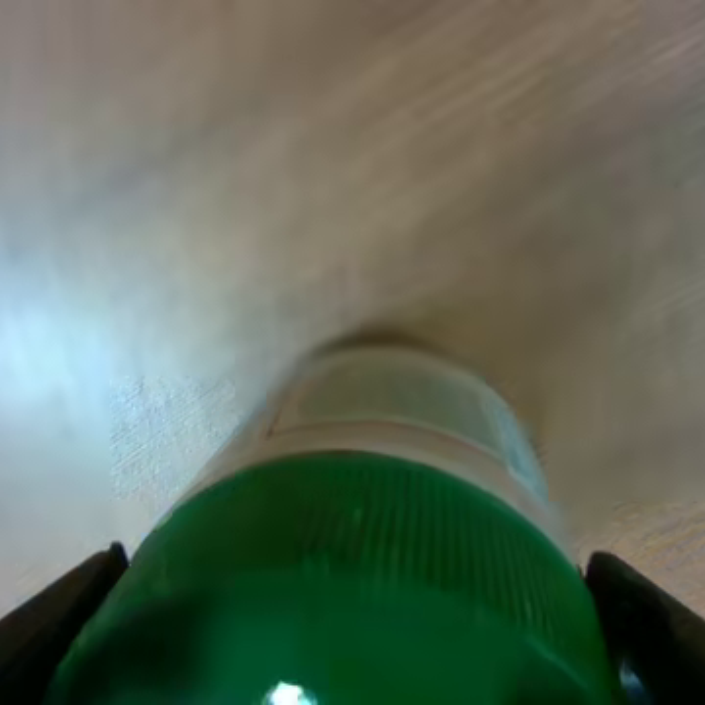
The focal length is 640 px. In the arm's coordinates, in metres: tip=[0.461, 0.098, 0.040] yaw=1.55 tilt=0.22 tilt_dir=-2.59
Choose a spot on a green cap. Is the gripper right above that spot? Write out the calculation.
Green cap: at (361, 570)
Where the gripper would land: (382, 448)
Error right in the picture ≈ 0.004 m
Error up in the picture ≈ 0.020 m (as if seen from straight overhead; perspective puts the point's pixel below the landing spot)
Picture right, in the arm's axes = (cos(yaw), sin(yaw)) = (cos(1.55), sin(1.55)) = (0.021, 1.000)
Picture up, in the arm's axes = (-sin(yaw), cos(yaw)) = (-1.000, 0.021)
Move = error right · picture right + error up · picture up = 0.004 · (0.021, 1.000) + 0.020 · (-1.000, 0.021) = (-0.020, 0.004) m
Target = tip + move = (0.461, 0.098) + (-0.020, 0.004) = (0.441, 0.102) m
Length of the move = √((-0.020)² + 0.004²) = 0.02040 m
Lined up (within 0.02 m)? 0.02040 ≥ 0.02, so no
